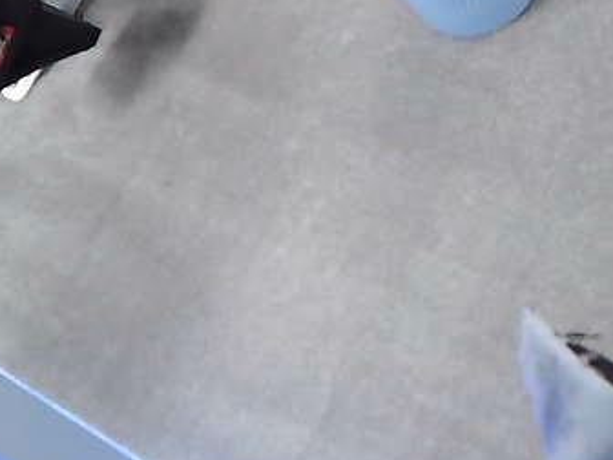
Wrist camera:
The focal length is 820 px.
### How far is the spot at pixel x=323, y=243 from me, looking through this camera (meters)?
Maybe 0.370 m.

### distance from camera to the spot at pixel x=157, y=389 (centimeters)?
Its depth is about 37.9 cm.

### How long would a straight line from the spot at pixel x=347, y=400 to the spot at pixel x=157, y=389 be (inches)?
About 3.6 in apart.

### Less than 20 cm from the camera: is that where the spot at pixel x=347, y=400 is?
No

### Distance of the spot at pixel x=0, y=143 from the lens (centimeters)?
Close to 45.2 cm.

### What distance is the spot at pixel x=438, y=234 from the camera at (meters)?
0.353 m.

